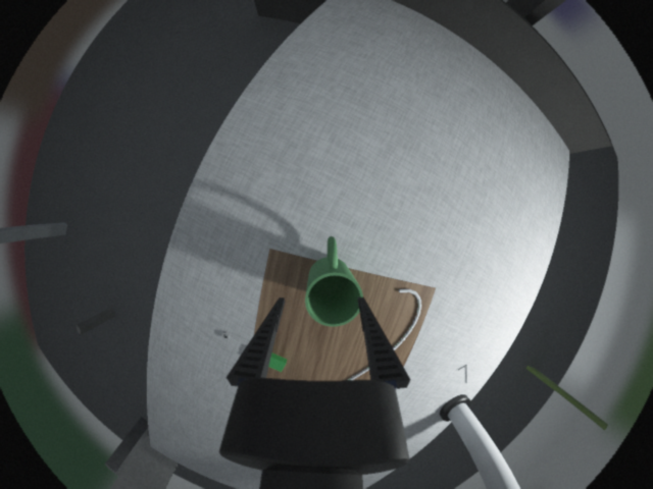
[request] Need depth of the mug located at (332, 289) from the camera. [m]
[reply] 0.35 meters
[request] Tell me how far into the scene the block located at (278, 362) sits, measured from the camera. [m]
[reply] 0.35 meters
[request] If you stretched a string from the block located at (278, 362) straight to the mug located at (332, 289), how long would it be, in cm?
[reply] 17 centimeters
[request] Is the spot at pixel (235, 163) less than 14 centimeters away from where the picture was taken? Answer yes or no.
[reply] no
